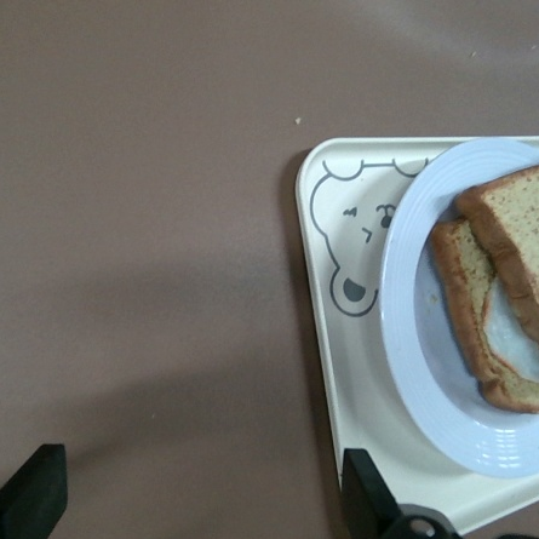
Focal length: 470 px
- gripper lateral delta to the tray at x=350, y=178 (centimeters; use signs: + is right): +8.5
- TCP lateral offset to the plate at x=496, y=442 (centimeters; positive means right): +18.1
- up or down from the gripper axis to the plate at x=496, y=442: down
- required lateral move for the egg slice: right
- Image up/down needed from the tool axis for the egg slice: up
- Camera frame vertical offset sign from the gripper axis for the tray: up
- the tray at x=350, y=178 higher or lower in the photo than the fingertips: higher
